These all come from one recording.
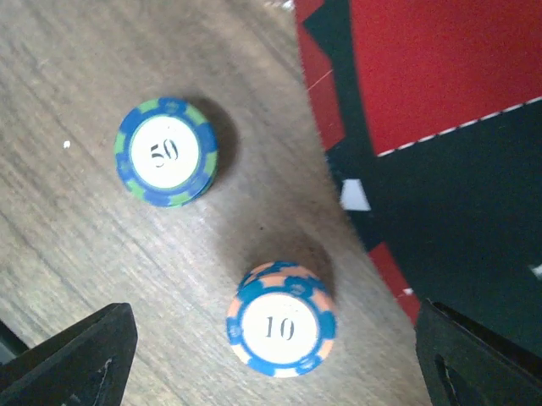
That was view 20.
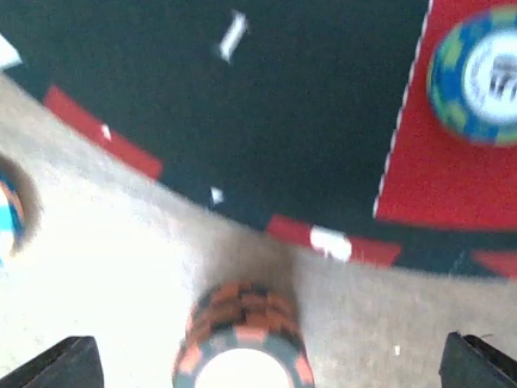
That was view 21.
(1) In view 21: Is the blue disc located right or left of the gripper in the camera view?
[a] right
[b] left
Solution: a
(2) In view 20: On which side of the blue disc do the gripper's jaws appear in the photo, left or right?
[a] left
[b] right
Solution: b
